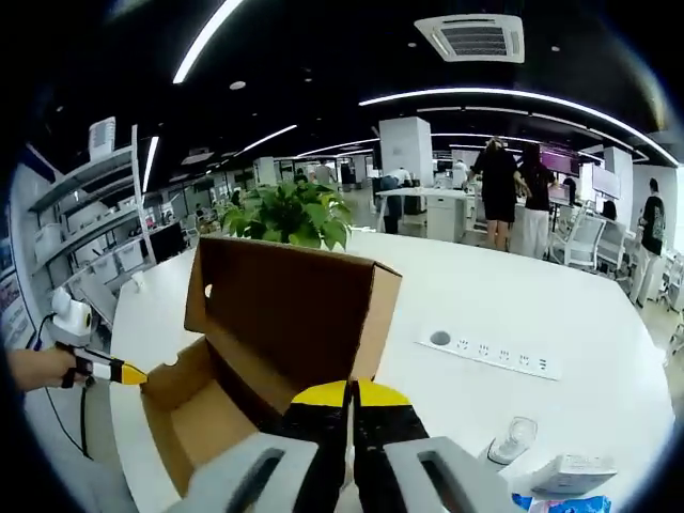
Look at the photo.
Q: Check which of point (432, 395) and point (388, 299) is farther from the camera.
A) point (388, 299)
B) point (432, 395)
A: B)
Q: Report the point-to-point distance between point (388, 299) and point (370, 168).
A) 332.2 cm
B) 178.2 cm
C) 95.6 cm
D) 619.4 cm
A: D)
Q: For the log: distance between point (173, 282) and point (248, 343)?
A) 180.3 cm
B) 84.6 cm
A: B)
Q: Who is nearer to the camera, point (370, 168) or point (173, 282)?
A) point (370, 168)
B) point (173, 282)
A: B)
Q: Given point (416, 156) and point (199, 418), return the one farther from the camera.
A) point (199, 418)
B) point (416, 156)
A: B)
